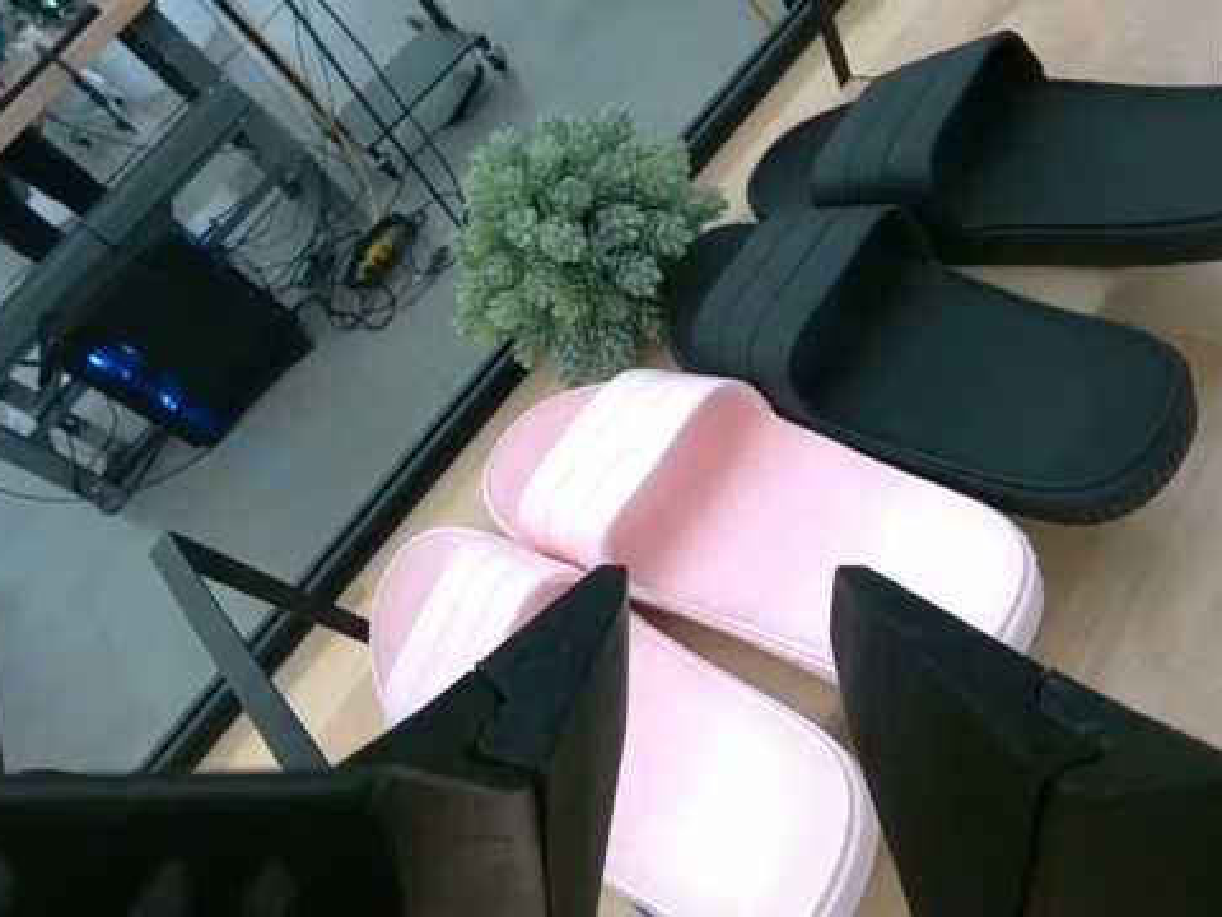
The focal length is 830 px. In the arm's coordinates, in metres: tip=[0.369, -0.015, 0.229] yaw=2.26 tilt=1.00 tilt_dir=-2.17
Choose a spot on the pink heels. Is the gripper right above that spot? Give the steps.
Pink heels: at (709, 551)
Where the gripper would land: (967, 862)
Gap right in the image ≈ -0.070 m
Gap up in the image ≈ 0.108 m
Image right, in the arm's axes = (cos(yaw), sin(yaw)) = (cos(2.26), sin(2.26)) = (-0.636, 0.772)
Image up, in the arm's axes = (-sin(yaw), cos(yaw)) = (-0.772, -0.636)
Move = gap right * image right + gap up * image up = -0.070 * (-0.636, 0.772) + 0.108 * (-0.772, -0.636) = (-0.039, -0.123) m
New position = tip + move = (0.369, -0.015) + (-0.039, -0.123) = (0.330, -0.138) m
Distance to move = sqrt((-0.039)^2 + (-0.123)^2) = 0.129 m
Lined up (within 0.02 m)? 0.129 >= 0.02, so no
